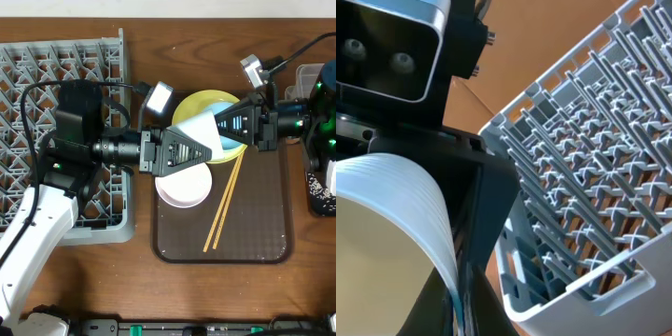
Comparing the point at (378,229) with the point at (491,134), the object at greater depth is the point at (491,134).
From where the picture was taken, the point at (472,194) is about 0.152 m away.
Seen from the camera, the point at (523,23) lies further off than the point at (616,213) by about 0.348 m.
